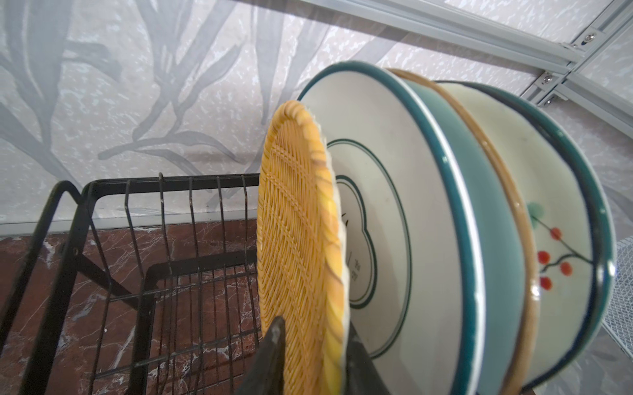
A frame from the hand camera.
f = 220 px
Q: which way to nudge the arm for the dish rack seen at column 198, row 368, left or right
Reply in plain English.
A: Relative to the gripper, the dish rack seen at column 198, row 368 is on the left.
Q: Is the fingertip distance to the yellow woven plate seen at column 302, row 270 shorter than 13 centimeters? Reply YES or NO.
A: YES
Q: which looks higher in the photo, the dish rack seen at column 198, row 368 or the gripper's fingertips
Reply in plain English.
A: The gripper's fingertips are higher in the photo.
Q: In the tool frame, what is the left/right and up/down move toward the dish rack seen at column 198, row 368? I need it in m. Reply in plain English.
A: The sideways and vertical offset from the gripper's axis to the dish rack seen at column 198, row 368 is 0.162 meters left and 0.262 meters down.
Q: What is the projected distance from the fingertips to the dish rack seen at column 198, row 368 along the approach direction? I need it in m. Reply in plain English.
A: The axial distance from the jaws to the dish rack seen at column 198, row 368 is 0.122 meters.
